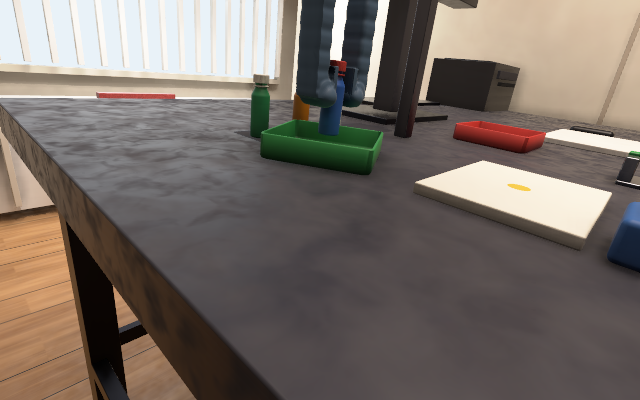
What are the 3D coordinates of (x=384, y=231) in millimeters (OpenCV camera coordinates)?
(47, 23, 252)

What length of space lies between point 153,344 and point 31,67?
60.06 inches

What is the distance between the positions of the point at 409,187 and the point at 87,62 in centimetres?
214.6

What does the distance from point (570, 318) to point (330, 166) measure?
253 millimetres

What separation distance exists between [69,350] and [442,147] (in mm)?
1184

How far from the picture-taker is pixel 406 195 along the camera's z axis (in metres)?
0.332

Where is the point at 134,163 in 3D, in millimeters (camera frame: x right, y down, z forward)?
(-180, -35, 337)

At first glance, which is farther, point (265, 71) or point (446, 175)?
point (265, 71)

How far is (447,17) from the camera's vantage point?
1674 mm

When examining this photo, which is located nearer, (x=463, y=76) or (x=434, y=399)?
(x=434, y=399)

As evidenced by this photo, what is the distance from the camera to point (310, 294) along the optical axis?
17.5 cm

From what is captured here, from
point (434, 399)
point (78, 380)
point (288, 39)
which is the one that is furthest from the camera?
point (288, 39)

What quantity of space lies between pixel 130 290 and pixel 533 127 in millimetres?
1123

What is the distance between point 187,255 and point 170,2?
2362 millimetres

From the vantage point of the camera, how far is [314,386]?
125 millimetres

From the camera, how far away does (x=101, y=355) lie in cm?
75.5

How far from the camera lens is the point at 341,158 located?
14.75 inches

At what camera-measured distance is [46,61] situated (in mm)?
1745

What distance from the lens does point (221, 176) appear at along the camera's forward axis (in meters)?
0.328

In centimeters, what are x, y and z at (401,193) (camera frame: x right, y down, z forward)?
(7.9, -0.6, 33.6)

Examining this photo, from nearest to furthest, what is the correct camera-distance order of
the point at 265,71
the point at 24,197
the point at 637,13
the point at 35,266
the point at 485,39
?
the point at 637,13 → the point at 35,266 → the point at 485,39 → the point at 24,197 → the point at 265,71

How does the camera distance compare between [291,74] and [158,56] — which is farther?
[291,74]

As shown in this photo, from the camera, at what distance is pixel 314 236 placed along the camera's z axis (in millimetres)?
234
